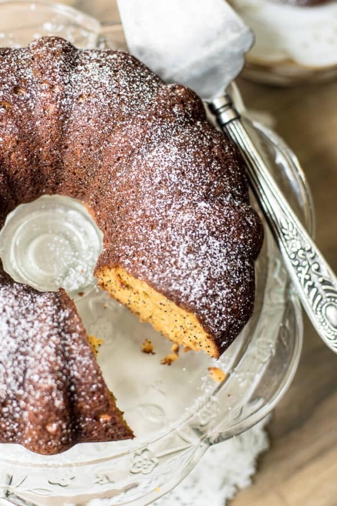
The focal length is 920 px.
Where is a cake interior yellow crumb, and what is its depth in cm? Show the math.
Pixel: (155, 309)
Edges: (98, 269), (217, 352)
Size in pixels = sqrt((217 - 98)^2 + (352 - 269)^2) = 145 px
Physical size: about 8.3 cm
Depth = focal length * physical size / size in pixels = 920 * 8.3 / 145 = 52.7 cm
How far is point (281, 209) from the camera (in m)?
0.538
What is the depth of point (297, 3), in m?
0.669
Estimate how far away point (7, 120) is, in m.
0.501
